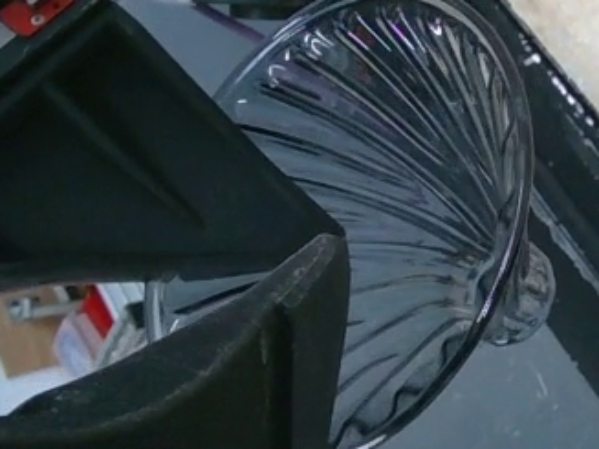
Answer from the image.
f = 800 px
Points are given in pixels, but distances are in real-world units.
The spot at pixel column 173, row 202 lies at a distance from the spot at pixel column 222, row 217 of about 1.2 centimeters.
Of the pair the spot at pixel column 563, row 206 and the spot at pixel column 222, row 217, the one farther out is the spot at pixel column 563, row 206.
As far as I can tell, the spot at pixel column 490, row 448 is 53.6 centimeters from the camera.
